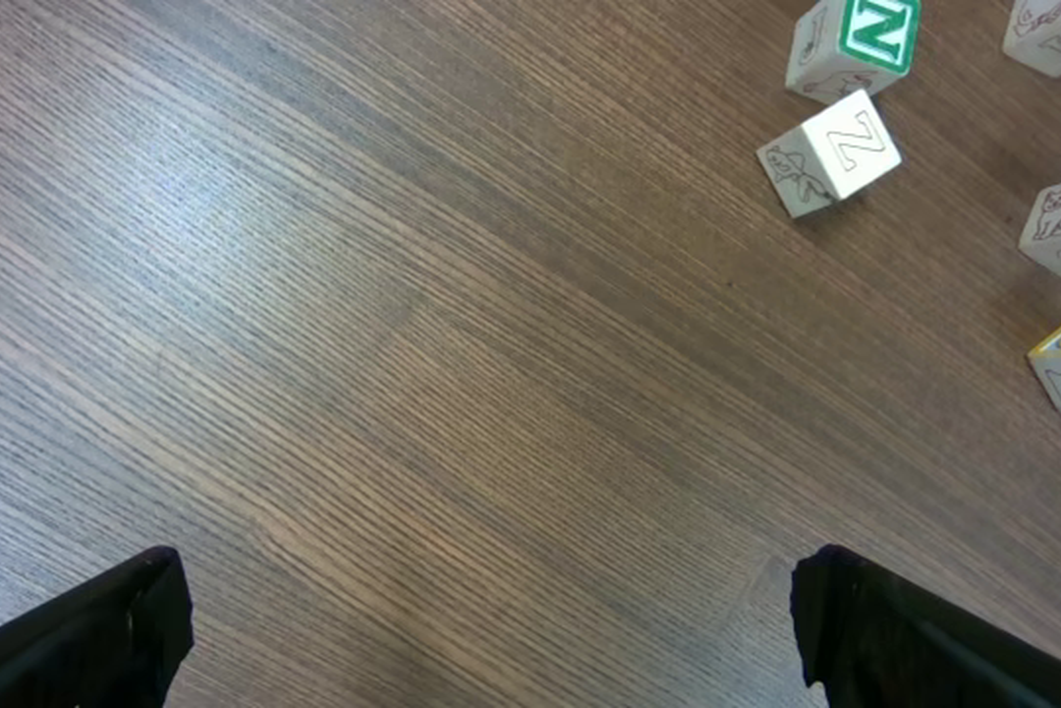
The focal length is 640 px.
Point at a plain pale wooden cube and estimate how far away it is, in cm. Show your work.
Pixel: (836, 154)
Edges: (809, 120), (851, 194)
Size in pixels = √((851 − 809)² + (194 − 120)²) = 85 px
Real size ≈ 3.0 cm
Depth = focal length × real size ÷ size in pixels = 640 × 3.0 ÷ 85 = 22.6 cm
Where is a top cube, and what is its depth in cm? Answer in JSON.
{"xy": [857, 32], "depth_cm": 22.6}
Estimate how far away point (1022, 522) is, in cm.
26.7
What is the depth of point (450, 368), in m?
0.23
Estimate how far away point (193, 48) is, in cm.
21.7
